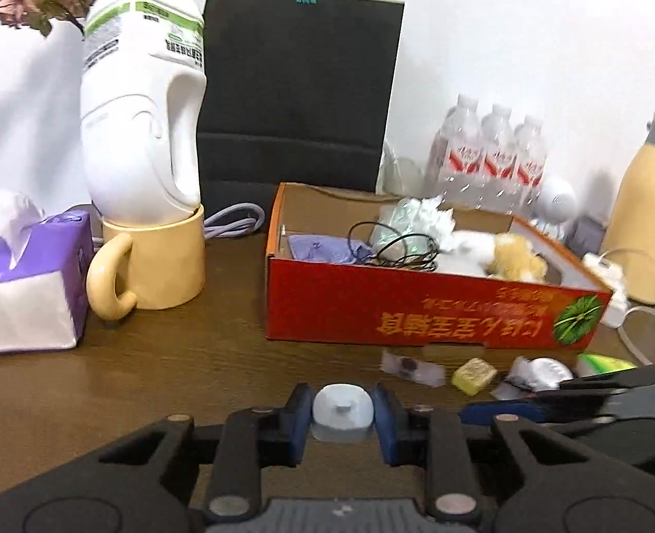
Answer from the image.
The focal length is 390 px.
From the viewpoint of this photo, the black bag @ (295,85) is 0.444 m away.
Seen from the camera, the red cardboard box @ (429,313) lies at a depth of 0.293 m.
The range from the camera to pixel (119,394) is 0.221 m.
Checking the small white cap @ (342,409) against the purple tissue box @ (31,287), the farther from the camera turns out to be the purple tissue box.
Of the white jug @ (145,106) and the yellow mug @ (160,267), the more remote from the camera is the yellow mug.
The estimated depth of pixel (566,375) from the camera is 0.276 m.
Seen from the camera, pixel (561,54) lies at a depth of 0.517 m.
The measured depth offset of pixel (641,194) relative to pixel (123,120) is 0.206 m.
